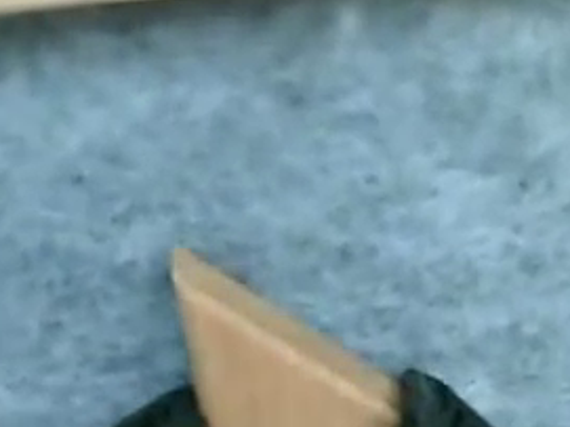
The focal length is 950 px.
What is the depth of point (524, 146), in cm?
10.5
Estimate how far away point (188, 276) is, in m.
0.10
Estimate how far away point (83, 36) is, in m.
0.09
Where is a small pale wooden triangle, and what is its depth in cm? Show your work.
Location: (274, 396)
Opposite edges: (203, 413), (384, 373)
Span in pixels = √((384 − 203)² + (413 − 373)²) = 185 px
Actual span ≈ 2.2 cm
Depth = focal length × actual span / span in pixels = 950 × 2.2 / 185 = 11.3 cm
